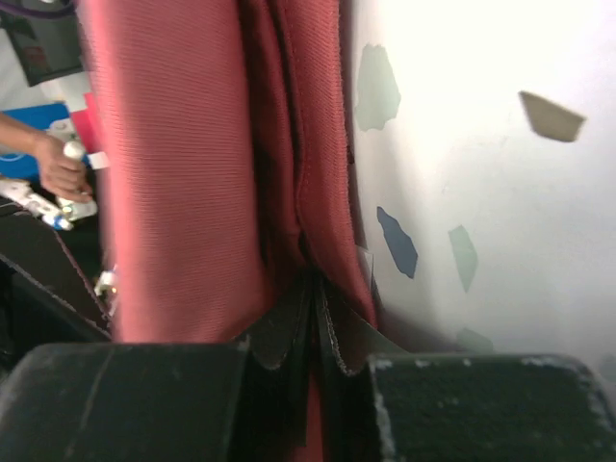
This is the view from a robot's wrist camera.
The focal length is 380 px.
camera depth of pixel (220, 311) (cm): 10.7
closer to viewer pixel (332, 97) vs pixel (28, 396): pixel (28, 396)
distance pixel (220, 311) to pixel (295, 155) (cm): 5.0
pixel (440, 146) distance from viewpoint (cm): 7.3
closest between pixel (117, 43) and pixel (66, 315): pixel (117, 43)
